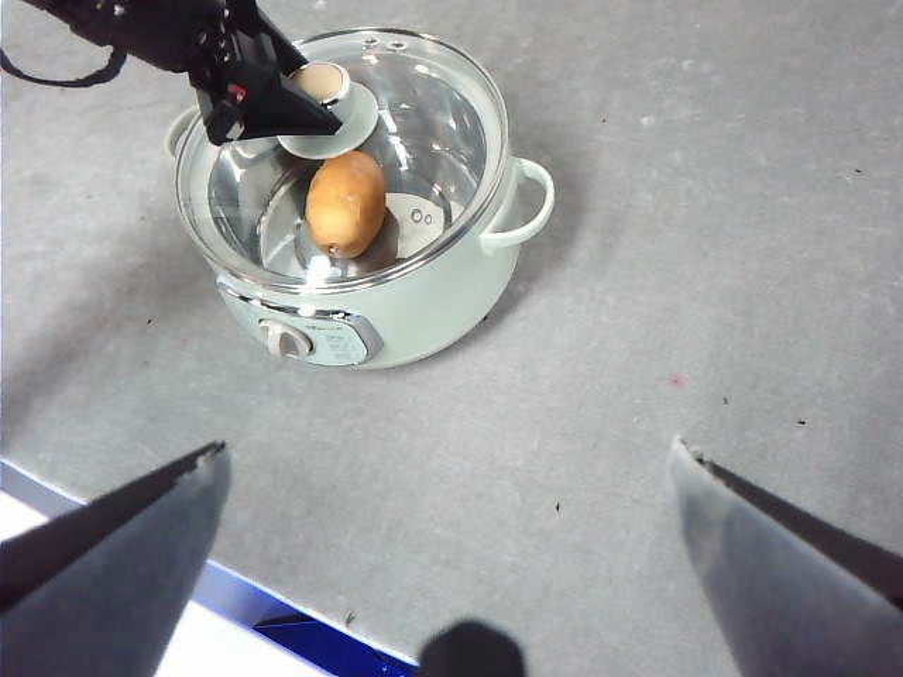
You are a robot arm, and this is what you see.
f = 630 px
Query: Would the gripper have to move left or right to meet the potato seen at x=346, y=205?
Result: Left
Query: How much more forward travel do the fingers need to be level with the potato seen at x=346, y=205?
Result: About 35.3 cm
